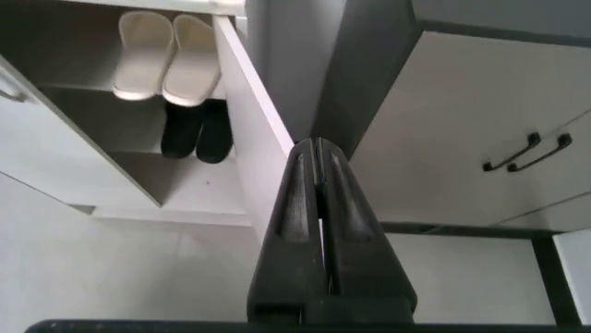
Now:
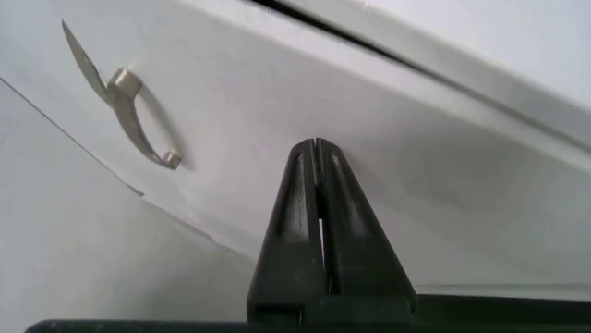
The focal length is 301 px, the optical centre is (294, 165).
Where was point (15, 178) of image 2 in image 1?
out of view
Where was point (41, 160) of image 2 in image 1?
out of view
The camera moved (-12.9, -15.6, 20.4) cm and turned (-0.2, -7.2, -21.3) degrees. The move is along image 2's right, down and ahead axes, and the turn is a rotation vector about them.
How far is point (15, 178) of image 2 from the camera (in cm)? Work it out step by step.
Same point in image 1: out of view, so can't triangulate
Estimated depth ~ 76.8 cm
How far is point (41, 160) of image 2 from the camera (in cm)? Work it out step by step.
Same point in image 1: out of view, so can't triangulate
Estimated depth ~ 79.1 cm
